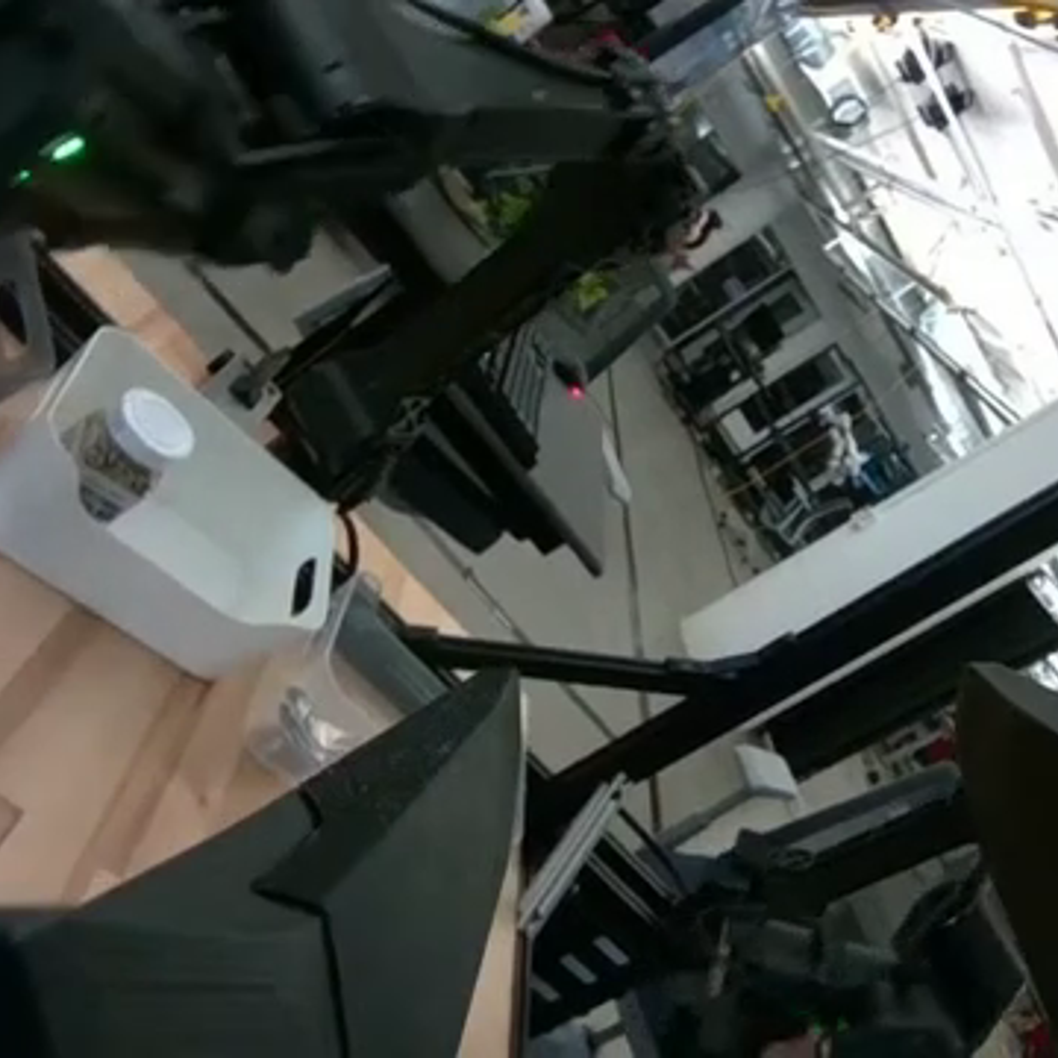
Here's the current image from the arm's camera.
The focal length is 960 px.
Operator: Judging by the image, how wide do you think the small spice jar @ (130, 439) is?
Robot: 0.060 meters
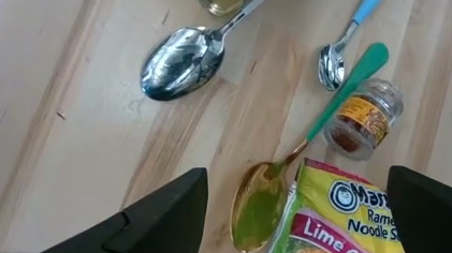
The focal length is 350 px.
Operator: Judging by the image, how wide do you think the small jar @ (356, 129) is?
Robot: 0.036 meters
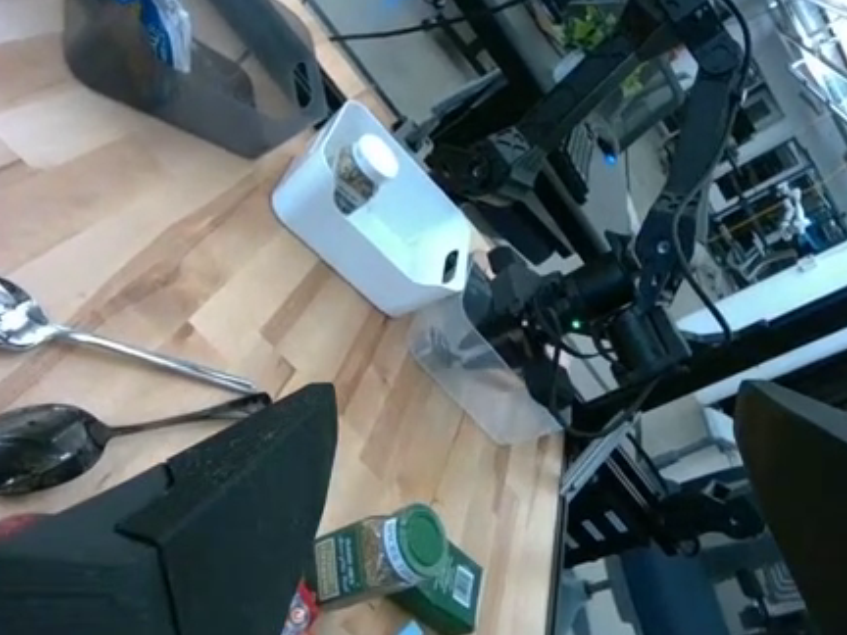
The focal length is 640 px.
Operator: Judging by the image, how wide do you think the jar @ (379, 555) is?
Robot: 0.046 meters
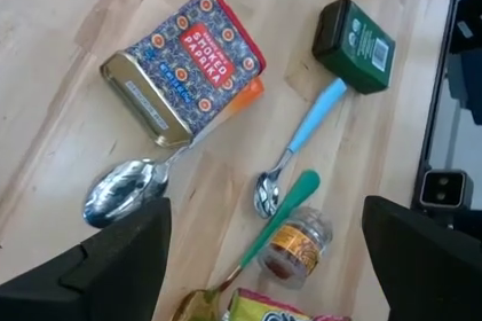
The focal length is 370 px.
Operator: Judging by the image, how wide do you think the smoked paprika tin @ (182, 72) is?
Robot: 0.059 meters
